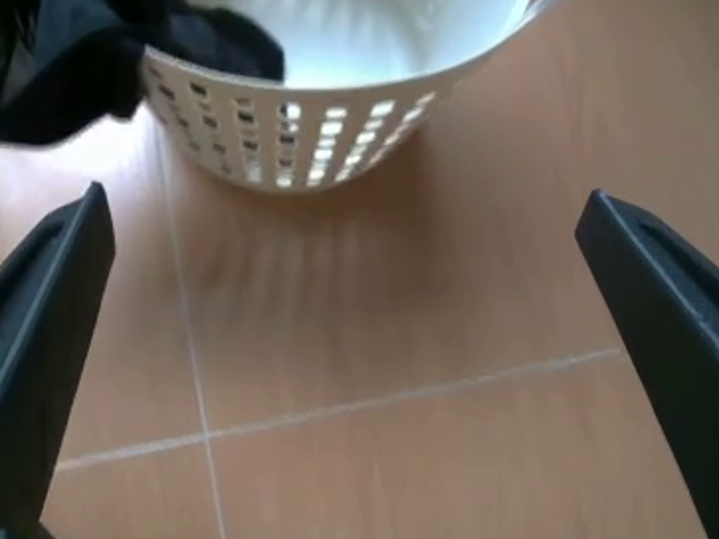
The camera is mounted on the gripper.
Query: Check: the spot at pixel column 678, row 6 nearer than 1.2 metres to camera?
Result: Yes.
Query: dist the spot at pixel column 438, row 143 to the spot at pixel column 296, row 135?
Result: 0.289 metres.
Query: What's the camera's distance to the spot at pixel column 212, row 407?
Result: 0.659 metres.
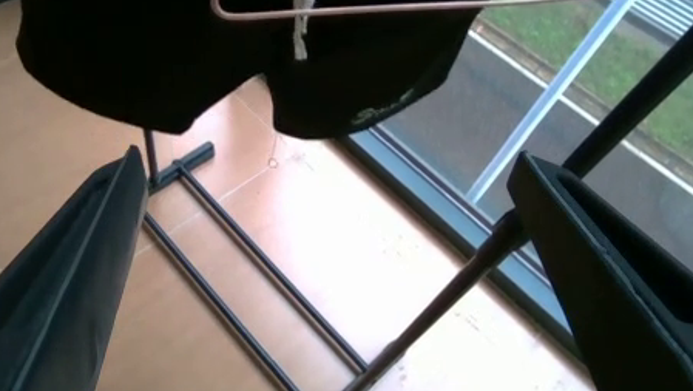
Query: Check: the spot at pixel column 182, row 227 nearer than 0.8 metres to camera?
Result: No.
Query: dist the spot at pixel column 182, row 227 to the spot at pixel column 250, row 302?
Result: 0.269 metres.
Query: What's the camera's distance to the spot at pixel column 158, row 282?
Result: 1.187 metres.
